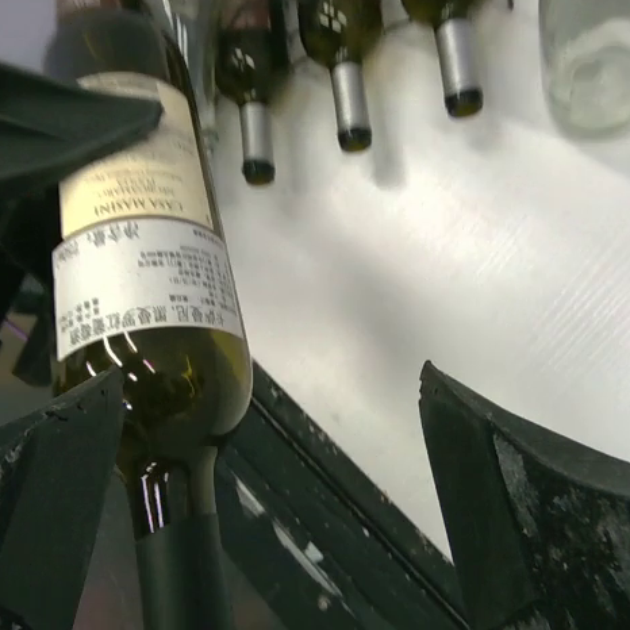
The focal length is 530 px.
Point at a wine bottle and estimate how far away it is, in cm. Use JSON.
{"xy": [146, 302], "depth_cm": 18.0}
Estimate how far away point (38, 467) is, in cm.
9.7
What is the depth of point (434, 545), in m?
0.432
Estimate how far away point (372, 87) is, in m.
0.498
